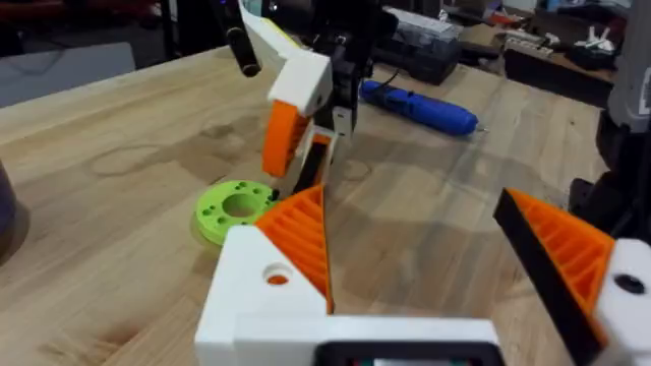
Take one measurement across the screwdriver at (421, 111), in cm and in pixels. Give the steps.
Real size: about 4.3 cm
Edges: (418, 122), (426, 97)
Size in the image = sqrt((426 - 418)^2 + (122 - 97)^2) = 26 px
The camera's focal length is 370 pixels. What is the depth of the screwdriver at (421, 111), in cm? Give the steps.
Depth = focal length * real size / size in the image = 370 * 4.3 / 26 = 61.2 cm
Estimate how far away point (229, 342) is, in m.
0.116
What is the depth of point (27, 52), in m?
1.334
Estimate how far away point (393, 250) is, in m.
0.390
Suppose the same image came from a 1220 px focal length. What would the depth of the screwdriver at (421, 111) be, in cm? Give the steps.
Depth = focal length * real size / size in the image = 1220 * 4.3 / 26 = 201.8 cm
